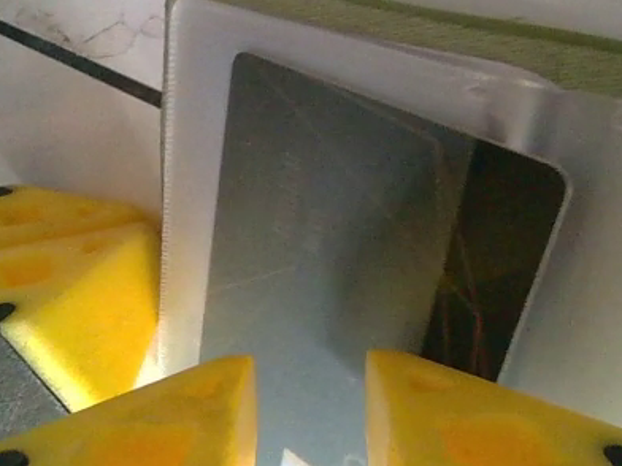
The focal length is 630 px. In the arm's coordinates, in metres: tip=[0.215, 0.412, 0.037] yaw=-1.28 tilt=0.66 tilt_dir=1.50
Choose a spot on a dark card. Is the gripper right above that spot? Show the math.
Dark card: pixel (510, 244)
Going straight down, the gripper lands at: (352, 349)
Error right in the image ≈ 0.025 m
Error up in the image ≈ 0.023 m
Image right, in the arm's axes = (cos(yaw), sin(yaw)) = (cos(-1.28), sin(-1.28)) = (0.287, -0.958)
Image up, in the arm's axes = (-sin(yaw), cos(yaw)) = (0.958, 0.287)
Move = error right × image right + error up × image up = 0.025 × (0.287, -0.958) + 0.023 × (0.958, 0.287) = (0.029, -0.017) m
Target = tip + move = (0.215, 0.412) + (0.029, -0.017) = (0.244, 0.395) m
Length of the move = √(0.029² + (-0.017)²) = 0.034 m
Lined up (within 0.02 m)? 0.034 ≥ 0.02, so no
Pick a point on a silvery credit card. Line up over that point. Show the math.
Silvery credit card: pixel (327, 213)
Going straight down, the gripper lands at: (352, 349)
Error right in the image ≈ -0.004 m
Error up in the image ≈ 0.022 m
Image right, in the arm's axes = (cos(yaw), sin(yaw)) = (cos(-1.28), sin(-1.28)) = (0.287, -0.958)
Image up, in the arm's axes = (-sin(yaw), cos(yaw)) = (0.958, 0.287)
Move = error right × image right + error up × image up = -0.004 × (0.287, -0.958) + 0.022 × (0.958, 0.287) = (0.020, 0.010) m
Target = tip + move = (0.215, 0.412) + (0.020, 0.010) = (0.235, 0.422) m
Length of the move = √(0.020² + 0.010²) = 0.022 m
Lined up before moving (within 0.02 m)? 0.022 ≥ 0.02, so no
